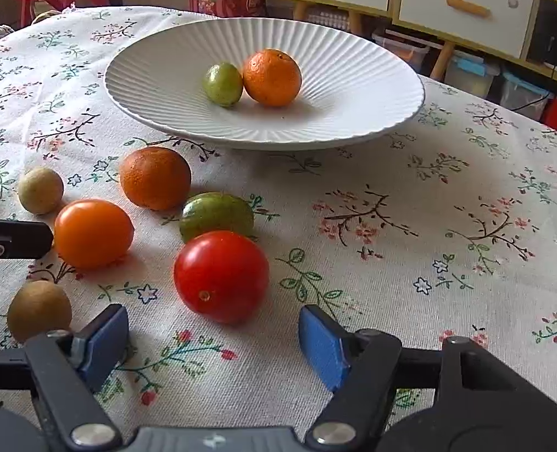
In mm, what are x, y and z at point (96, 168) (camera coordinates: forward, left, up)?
(231, 110, 36)

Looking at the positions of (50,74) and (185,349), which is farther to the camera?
(50,74)

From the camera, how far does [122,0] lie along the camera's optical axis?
1.57m

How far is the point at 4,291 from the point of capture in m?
0.16

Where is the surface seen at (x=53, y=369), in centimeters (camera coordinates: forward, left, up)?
(6.9, 4.4, -2.9)

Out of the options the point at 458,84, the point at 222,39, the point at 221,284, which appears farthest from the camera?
the point at 458,84

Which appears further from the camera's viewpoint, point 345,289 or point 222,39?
point 222,39

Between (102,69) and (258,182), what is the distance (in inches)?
8.49

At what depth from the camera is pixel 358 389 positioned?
0.07 m

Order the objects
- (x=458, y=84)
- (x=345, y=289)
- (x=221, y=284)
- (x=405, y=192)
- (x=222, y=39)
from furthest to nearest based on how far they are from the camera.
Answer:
(x=458, y=84), (x=222, y=39), (x=405, y=192), (x=345, y=289), (x=221, y=284)

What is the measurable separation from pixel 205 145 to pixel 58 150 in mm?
98

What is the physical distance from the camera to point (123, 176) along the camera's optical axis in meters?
0.20

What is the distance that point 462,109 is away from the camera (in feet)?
1.12

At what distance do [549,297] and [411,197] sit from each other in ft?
0.34

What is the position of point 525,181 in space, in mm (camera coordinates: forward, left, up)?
(269, -191, 32)

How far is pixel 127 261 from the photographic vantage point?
0.18 m

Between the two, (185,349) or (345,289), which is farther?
(345,289)

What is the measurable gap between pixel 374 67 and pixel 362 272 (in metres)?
0.18

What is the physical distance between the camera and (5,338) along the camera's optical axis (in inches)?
5.54

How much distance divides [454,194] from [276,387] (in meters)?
0.17

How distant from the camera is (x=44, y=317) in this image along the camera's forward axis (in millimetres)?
131

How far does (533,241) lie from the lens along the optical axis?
221mm

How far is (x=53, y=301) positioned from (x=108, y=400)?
4.3cm
